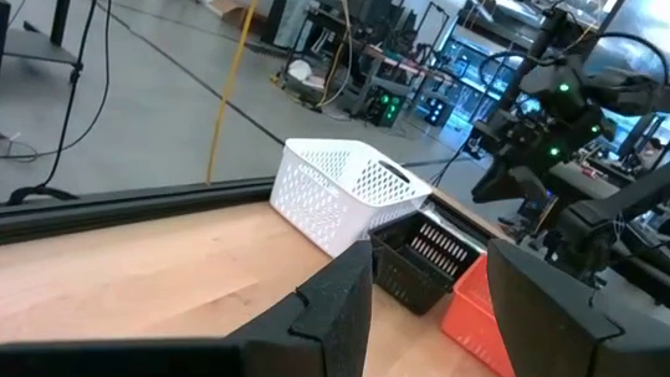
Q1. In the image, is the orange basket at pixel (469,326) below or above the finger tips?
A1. below

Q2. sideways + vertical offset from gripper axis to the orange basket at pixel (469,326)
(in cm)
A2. 7.0 cm to the right / 22.8 cm down

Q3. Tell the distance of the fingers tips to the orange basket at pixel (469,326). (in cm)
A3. about 34.3 cm

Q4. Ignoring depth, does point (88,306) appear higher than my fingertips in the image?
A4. no

